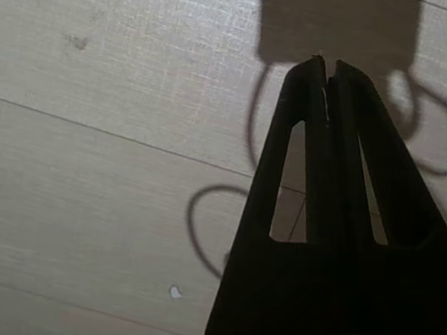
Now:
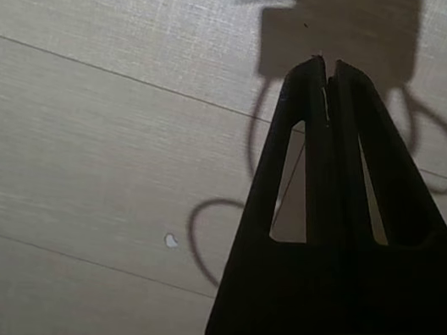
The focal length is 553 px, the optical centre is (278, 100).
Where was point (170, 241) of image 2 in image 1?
[175, 292]
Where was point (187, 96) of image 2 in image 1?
[191, 159]
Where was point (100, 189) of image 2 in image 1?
[107, 244]
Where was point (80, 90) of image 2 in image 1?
[88, 152]
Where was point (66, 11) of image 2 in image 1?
[75, 80]
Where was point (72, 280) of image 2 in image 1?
[80, 328]
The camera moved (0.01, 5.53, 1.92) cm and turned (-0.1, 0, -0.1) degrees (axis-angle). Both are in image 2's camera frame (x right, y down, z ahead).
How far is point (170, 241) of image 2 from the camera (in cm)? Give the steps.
Match in image 1: (175, 292)
Lens distortion: small
Without the rotation = (175, 292) rotated by (0.1, 0, 0.1) degrees = (175, 291)
Shift in y = 291 − 241 = 50 px
Pixels from centre = 291 − 100 = 191 px
Depth = (focal length × move down − pixels from centre × move ahead) / shift = (553 × 5.53 − 191 × 1.92) / 50 = (3058.09 − 366.72) / 50 = 2691.37 / 50 = 53.8 cm
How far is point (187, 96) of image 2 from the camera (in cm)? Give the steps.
Match in image 1: (191, 159)
Lens distortion: small
Without the rotation = (191, 159) rotated by (0.1, 0, 0.1) degrees = (191, 158)
Shift in y = 158 − 96 = 62 px
Pixels from centre = 158 − 100 = 58 px
Depth = (focal length × move down − pixels from centre × move ahead) / shift = (553 × 5.53 − 58 × 1.92) / 62 = (3058.09 − 111.36) / 62 = 2946.73 / 62 = 47.5 cm
